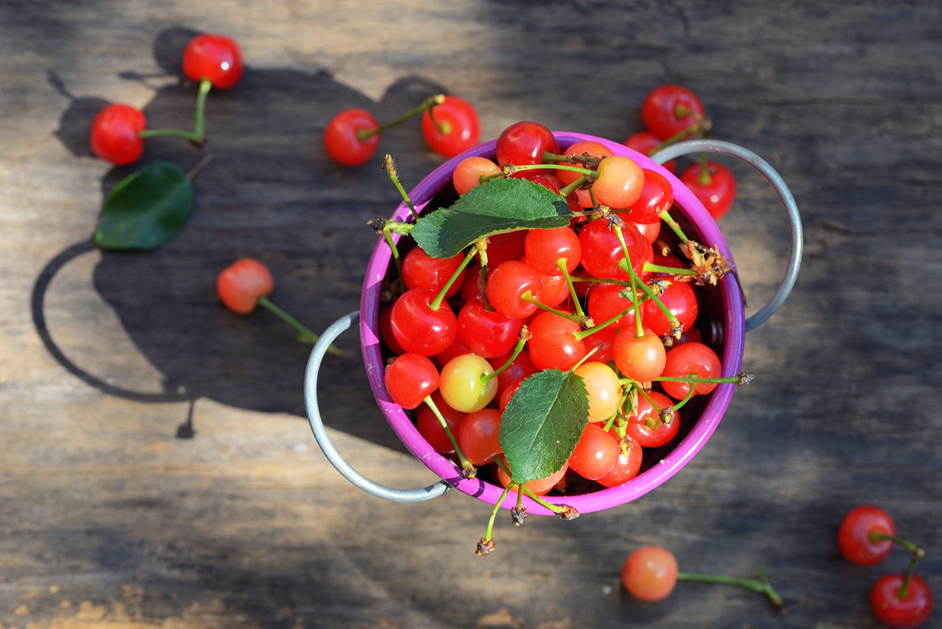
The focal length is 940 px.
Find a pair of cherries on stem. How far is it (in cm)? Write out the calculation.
Location: (133, 123)
Opposite edges: (99, 155), (238, 48)
Size in pixels = sqrt((238 - 99)^2 + (155 - 48)^2) = 175 px
Real size ≈ 6.8 cm
Depth = focal length * real size / size in pixels = 940 * 6.8 / 175 = 36.5 cm
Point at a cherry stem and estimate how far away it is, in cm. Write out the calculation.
Location: (740, 583)
Opposite edges: (677, 573), (781, 597)
Size in pixels = sqrt((781 - 677)^2 + (597 - 573)^2) = 107 px
Real size ≈ 4.1 cm
Depth = focal length * real size / size in pixels = 940 * 4.1 / 107 = 36.0 cm
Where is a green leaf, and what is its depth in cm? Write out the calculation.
Location: (489, 216)
Opposite edges: (411, 234), (560, 197)
Size in pixels = sqrt((560 - 411)^2 + (234 - 197)^2) = 154 px
Real size ≈ 4.1 cm
Depth = focal length * real size / size in pixels = 940 * 4.1 / 154 = 25.0 cm
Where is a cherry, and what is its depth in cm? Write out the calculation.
Location: (423, 323)
Opposite edges: (396, 299), (447, 347)
Size in pixels = sqrt((447 - 396)^2 + (347 - 299)^2) = 70 px
Real size ≈ 2.0 cm
Depth = focal length * real size / size in pixels = 940 * 2.0 / 70 = 26.9 cm
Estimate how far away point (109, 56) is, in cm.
38.2
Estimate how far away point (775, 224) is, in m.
0.38
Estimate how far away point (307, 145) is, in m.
0.38
